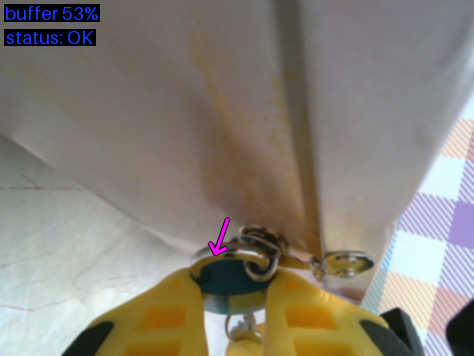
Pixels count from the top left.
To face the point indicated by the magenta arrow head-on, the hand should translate 0.5 cm left and 2.1 cm up.
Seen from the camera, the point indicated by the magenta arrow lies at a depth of 7.6 cm.
